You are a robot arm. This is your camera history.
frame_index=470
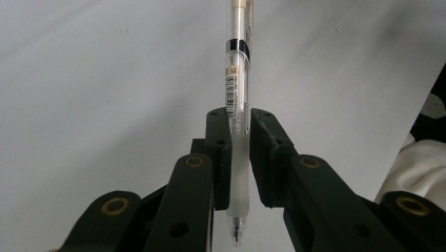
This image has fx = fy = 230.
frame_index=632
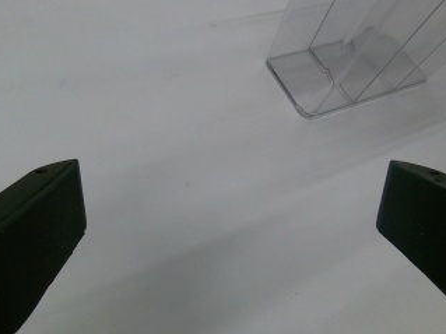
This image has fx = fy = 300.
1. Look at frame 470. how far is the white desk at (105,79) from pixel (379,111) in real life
9.1 in
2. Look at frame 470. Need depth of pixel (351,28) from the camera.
8.4 in
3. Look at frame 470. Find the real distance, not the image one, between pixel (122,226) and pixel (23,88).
4.3 in
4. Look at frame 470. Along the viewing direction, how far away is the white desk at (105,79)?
5.1 in
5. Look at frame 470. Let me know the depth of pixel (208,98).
6.0 in
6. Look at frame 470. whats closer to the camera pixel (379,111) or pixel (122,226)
pixel (122,226)
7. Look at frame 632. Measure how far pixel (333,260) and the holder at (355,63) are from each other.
4.4 in
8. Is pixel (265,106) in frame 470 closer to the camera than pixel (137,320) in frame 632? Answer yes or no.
no
